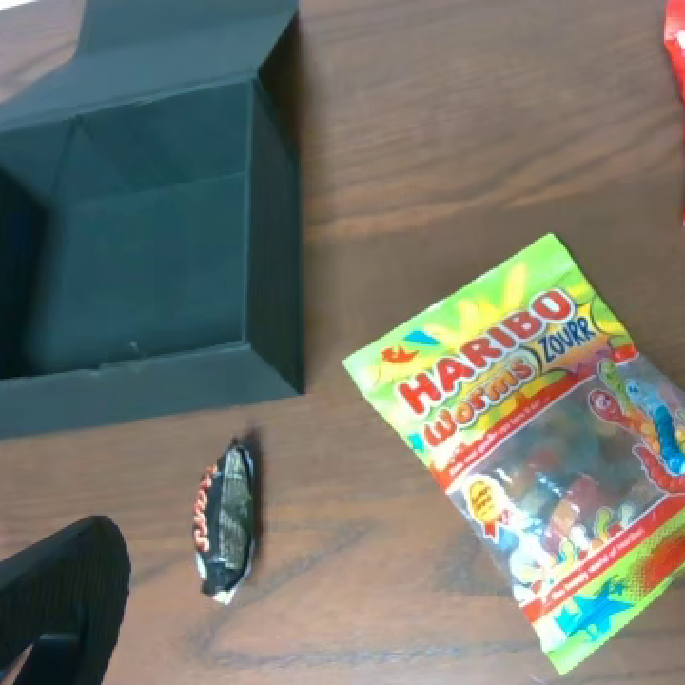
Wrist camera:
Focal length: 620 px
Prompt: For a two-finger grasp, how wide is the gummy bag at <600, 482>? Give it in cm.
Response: ~12.8 cm

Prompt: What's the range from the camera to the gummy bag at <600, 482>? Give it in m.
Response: ~0.292 m

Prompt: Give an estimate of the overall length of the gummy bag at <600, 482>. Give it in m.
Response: ~0.179 m

